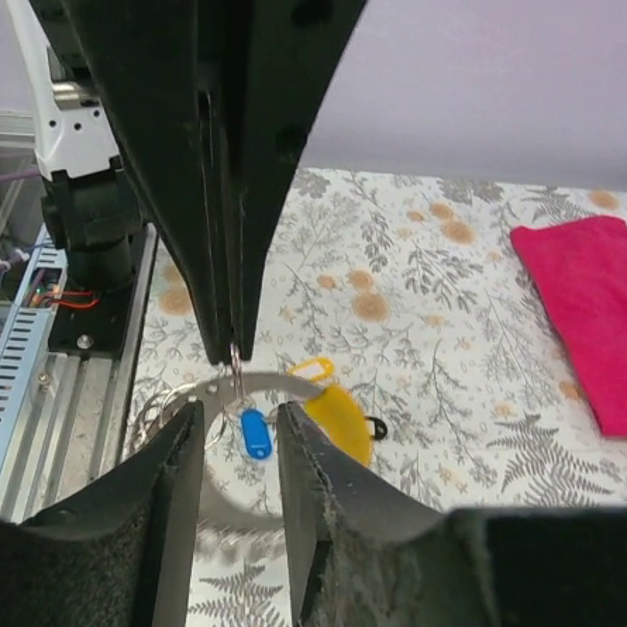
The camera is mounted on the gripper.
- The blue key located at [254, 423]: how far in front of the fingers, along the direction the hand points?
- The blue key located at [254, 423]: 17.7 cm.
